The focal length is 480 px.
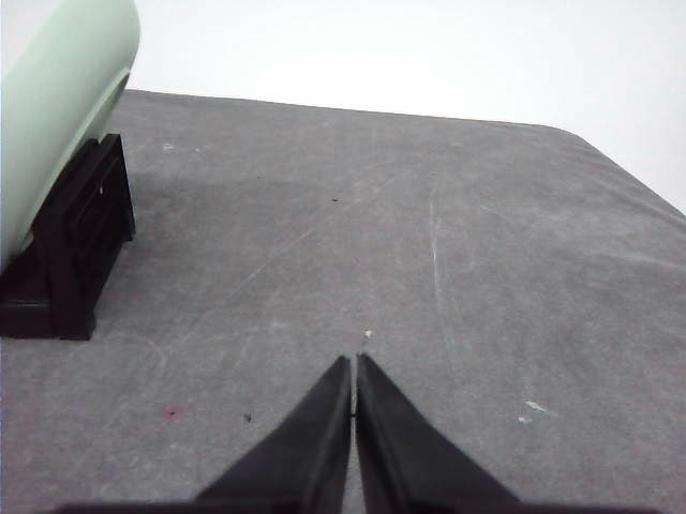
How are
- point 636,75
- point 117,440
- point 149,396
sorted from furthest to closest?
point 636,75 > point 149,396 > point 117,440

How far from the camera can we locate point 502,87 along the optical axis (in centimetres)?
68.6

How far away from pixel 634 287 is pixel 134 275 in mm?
377

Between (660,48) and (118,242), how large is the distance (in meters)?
0.725

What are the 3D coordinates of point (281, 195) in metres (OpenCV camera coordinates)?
(-0.066, -0.056, 0.453)

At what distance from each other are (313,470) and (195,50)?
676 mm

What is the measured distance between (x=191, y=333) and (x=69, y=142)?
0.402 ft

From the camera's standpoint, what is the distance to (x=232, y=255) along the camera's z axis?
362 millimetres

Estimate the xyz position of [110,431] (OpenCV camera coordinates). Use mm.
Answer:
(-114, 83, 230)

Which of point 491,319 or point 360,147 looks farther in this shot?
point 360,147

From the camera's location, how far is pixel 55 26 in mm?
193

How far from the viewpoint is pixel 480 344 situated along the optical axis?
311 mm

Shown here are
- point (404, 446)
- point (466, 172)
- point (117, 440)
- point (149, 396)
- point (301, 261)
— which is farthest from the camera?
point (466, 172)

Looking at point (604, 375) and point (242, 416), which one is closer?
point (242, 416)

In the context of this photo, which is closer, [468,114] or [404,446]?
[404,446]

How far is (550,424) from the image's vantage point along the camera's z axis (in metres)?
0.263

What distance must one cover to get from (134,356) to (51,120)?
5.16 inches

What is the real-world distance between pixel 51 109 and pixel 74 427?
0.472 ft

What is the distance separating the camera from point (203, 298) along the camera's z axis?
317mm

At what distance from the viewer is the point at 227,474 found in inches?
2.84

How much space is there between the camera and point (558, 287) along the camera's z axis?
0.377 metres

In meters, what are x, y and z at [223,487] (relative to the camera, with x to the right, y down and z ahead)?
(-0.018, 0.033, 0.069)

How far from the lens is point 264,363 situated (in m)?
0.276
